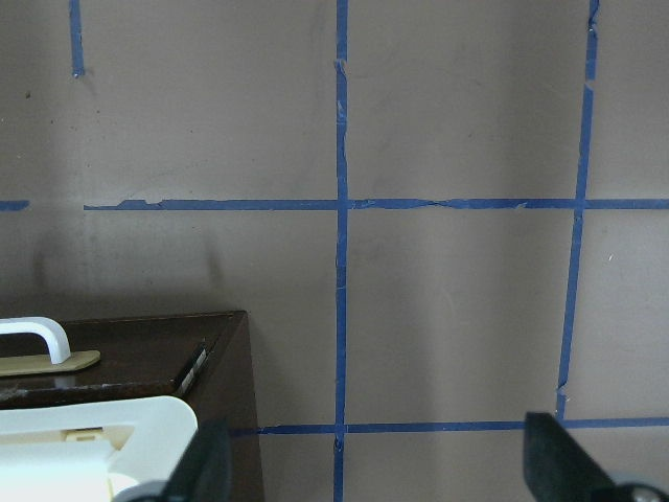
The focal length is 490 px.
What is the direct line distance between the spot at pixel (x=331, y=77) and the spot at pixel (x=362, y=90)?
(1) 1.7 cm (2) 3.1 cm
2
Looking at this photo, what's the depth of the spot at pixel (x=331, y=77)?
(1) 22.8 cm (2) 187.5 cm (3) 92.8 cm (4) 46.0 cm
4
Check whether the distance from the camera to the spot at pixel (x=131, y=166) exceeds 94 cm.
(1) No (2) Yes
1
